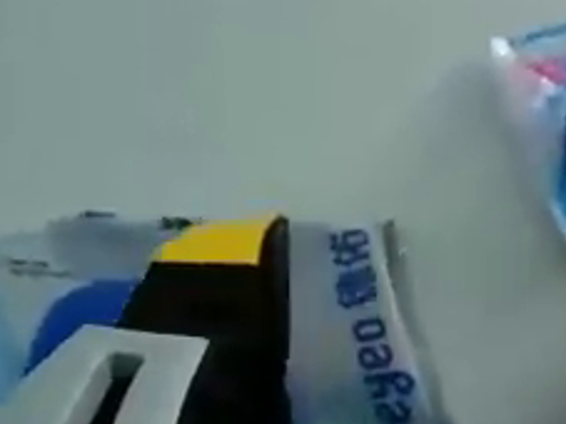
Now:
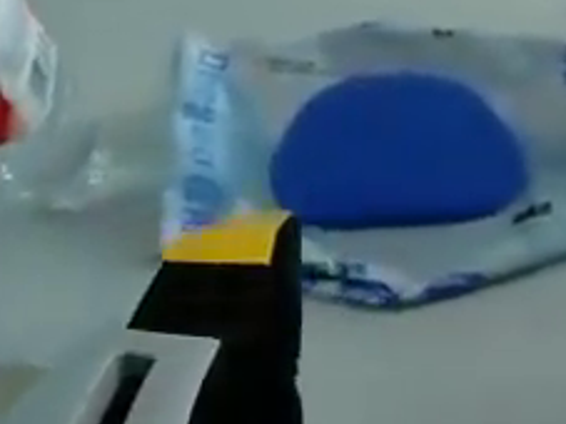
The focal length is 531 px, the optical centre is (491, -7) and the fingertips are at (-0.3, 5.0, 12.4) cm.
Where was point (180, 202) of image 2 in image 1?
out of view
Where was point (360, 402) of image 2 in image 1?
out of view
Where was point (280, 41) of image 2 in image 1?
[15, 232]
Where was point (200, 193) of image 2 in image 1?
out of view
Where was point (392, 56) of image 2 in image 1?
[122, 255]
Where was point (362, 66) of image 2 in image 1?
[95, 267]
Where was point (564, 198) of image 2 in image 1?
out of view
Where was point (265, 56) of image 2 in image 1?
[2, 255]
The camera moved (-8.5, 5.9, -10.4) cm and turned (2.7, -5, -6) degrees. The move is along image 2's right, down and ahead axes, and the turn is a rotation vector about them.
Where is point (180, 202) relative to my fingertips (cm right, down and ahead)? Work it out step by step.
Match in image 1: out of view, so can't triangulate
Depth by eye ≈ 17.8 cm
Right of the camera ≈ -12.7 cm
Down from the camera ≈ 8.5 cm
From the fingertips = (right, down, depth) - fingertips = (-12.7, 8.5, 17.8) - (-0.3, 5.0, 12.4) = (-12.4, 3.5, 5.4) cm
Would the fingertips close on that exact spot? no
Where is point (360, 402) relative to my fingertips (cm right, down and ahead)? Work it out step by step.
Match in image 1: out of view, so can't triangulate
Depth by eye ≈ 14.9 cm
Right of the camera ≈ -4.9 cm
Down from the camera ≈ 15.2 cm
From the fingertips = (right, down, depth) - fingertips = (-4.9, 15.2, 14.9) - (-0.3, 5.0, 12.4) = (-4.6, 10.2, 2.5) cm
Would the fingertips close on that exact spot? no
